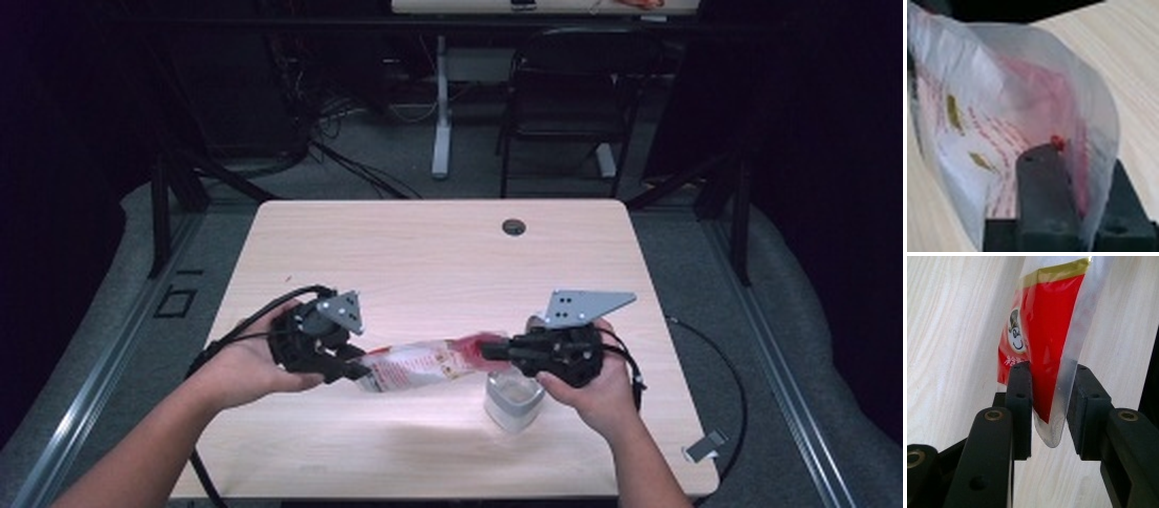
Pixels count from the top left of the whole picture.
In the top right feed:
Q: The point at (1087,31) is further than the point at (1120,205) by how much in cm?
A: I'd say 49.0 centimetres.
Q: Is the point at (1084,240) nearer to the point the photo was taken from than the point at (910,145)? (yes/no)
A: Yes
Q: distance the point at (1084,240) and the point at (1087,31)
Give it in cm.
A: Around 51.0 centimetres.
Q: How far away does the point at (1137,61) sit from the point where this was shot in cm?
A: 52.1 centimetres from the camera.
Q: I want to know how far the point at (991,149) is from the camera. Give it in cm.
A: Its depth is about 16.1 centimetres.
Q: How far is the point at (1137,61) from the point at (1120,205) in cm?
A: Looks like 44.8 centimetres.
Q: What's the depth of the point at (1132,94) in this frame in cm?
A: About 47.8 centimetres.
